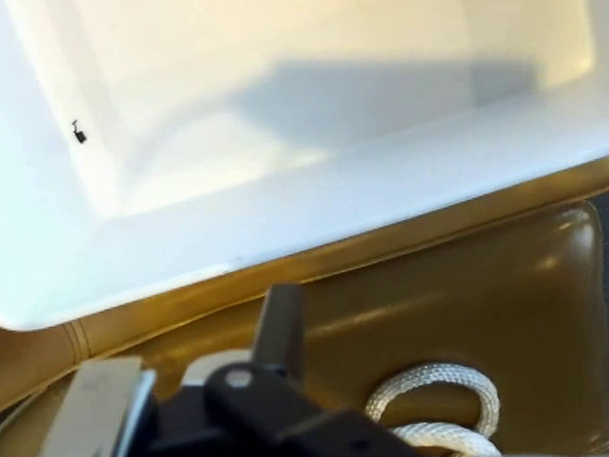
The point at (378, 447) — depth? [millimetres] Leave out the unit.
Answer: 89
I want to know how far the point at (344, 162) is from the camera. [millimetres] Leave out the unit.
Answer: 456
From this vantage point, how far off is the point at (490, 377)? [millimetres] Leave out the unit.
Answer: 523
distance from camera to the point at (135, 6)? [millimetres] Leave out the unit.
Answer: 454
At what distance from the camera does the point at (196, 74) appear? [millimetres] Leave out the unit.
Answer: 465
